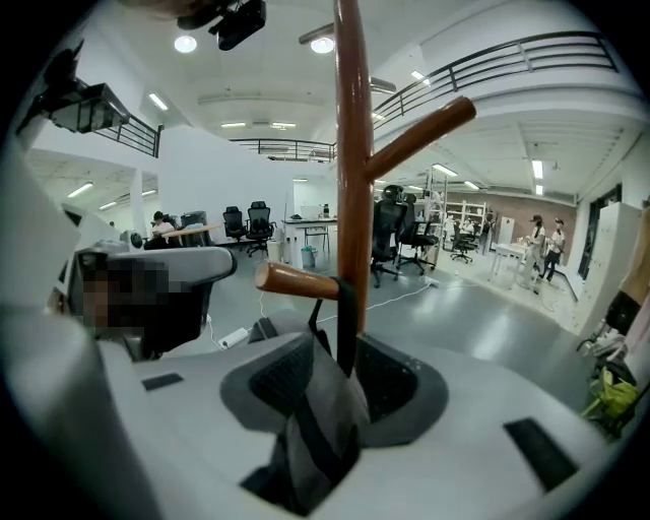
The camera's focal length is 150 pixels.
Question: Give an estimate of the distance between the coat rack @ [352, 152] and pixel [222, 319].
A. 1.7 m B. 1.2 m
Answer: A

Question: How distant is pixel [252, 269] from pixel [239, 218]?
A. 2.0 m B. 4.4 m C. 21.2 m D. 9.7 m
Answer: A

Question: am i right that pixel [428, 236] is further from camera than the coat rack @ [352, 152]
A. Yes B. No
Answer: A

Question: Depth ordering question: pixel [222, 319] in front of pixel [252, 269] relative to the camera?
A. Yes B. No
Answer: A

